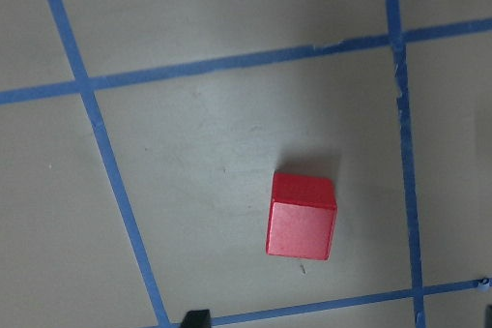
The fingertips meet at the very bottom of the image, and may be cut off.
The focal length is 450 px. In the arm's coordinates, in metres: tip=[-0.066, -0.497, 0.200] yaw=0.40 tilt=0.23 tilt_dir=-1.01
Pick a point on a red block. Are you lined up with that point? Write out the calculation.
Red block: at (303, 207)
Where the gripper would land: (315, 139)
Error right in the image ~ -0.012 m
Error up in the image ~ -0.036 m
Image right, in the arm's axes = (cos(yaw), sin(yaw)) = (cos(0.40), sin(0.40)) = (0.921, 0.389)
Image up, in the arm's axes = (-sin(yaw), cos(yaw)) = (-0.389, 0.921)
Move = error right * image right + error up * image up = -0.012 * (0.921, 0.389) + (-0.036) * (-0.389, 0.921) = (0.003, -0.038) m
Target = tip + move = (-0.066, -0.497) + (0.003, -0.038) = (-0.063, -0.535) m
Length of the move = sqrt(0.003**2 + (-0.038)**2) = 0.038 m
Lined up (within 0.02 m)? 0.038 >= 0.02, so no
